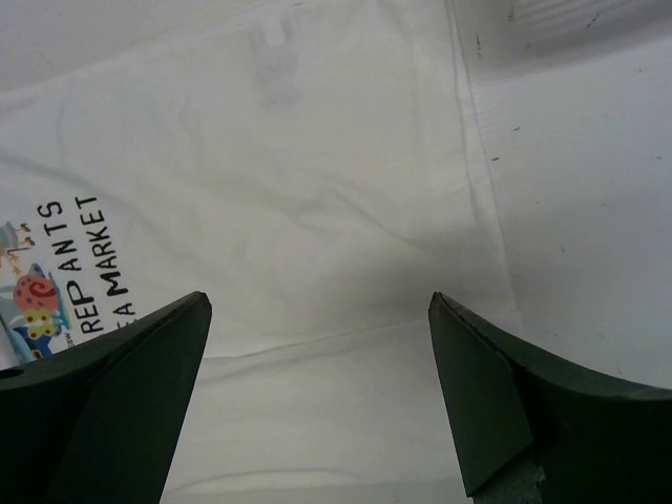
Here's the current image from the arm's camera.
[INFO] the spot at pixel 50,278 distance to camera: 34.0 cm.
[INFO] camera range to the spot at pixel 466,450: 11.0 cm.
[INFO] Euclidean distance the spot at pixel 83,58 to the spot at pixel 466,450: 34.8 cm.
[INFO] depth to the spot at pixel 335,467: 32.9 cm.
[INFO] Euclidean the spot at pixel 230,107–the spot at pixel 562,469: 28.1 cm.
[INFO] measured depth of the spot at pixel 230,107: 28.5 cm.
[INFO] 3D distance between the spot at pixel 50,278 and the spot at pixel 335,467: 28.2 cm.
